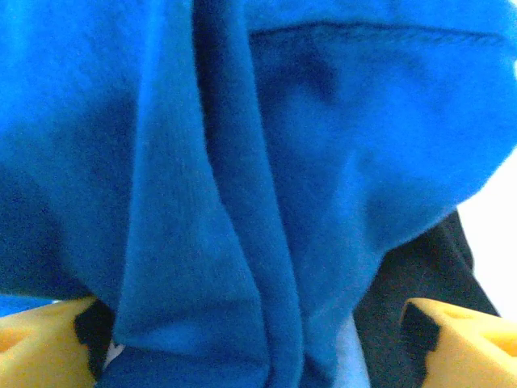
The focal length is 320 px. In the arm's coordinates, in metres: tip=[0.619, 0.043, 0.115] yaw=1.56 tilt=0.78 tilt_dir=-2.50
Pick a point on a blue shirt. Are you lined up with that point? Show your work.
Blue shirt: at (242, 162)
Going straight down, the gripper lands at: (255, 312)
Error right in the picture ≈ 0.018 m (measured in the arm's xy plane; from this camera angle, the point appears left of the landing spot)
Error up in the picture ≈ 0.036 m
Picture right, in the arm's axes = (cos(yaw), sin(yaw)) = (cos(1.56), sin(1.56)) = (0.011, 1.000)
Picture up, in the arm's axes = (-sin(yaw), cos(yaw)) = (-1.000, 0.011)
Move = error right · picture right + error up · picture up = 0.018 · (0.011, 1.000) + 0.036 · (-1.000, 0.011) = (-0.036, 0.018) m
Target = tip + move = (0.619, 0.043) + (-0.036, 0.018) = (0.583, 0.061) m
Distance to move = √((-0.036)² + 0.018²) = 0.040 m
Lined up (within 0.02 m)? 0.040 ≥ 0.02, so no
